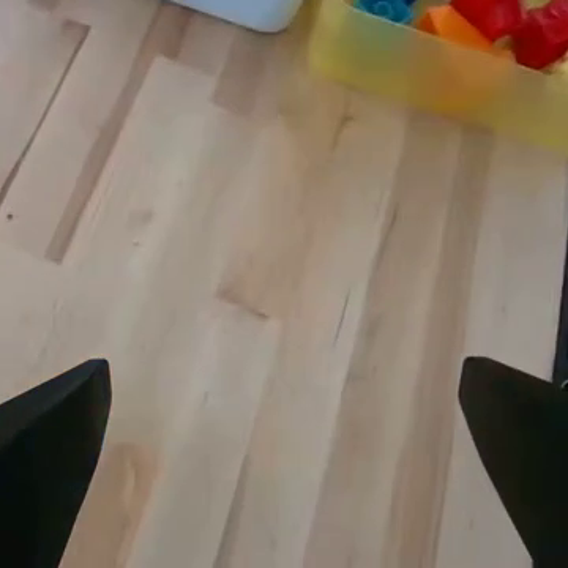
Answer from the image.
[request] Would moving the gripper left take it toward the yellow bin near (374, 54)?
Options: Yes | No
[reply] No
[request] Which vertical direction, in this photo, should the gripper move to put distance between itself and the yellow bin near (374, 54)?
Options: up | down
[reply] down
